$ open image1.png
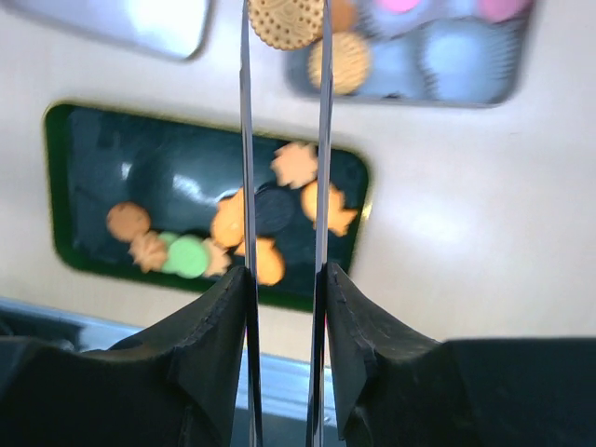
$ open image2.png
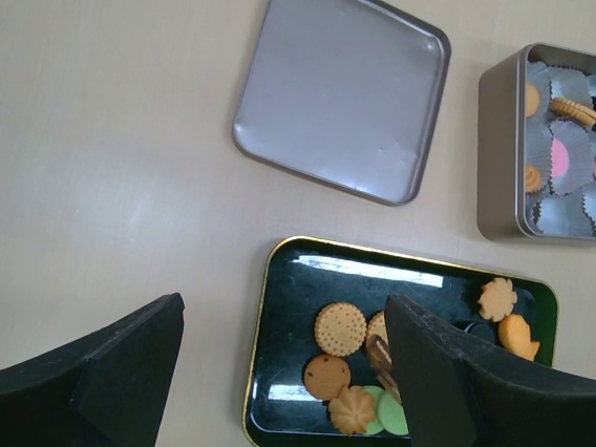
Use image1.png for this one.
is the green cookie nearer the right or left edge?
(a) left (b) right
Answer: a
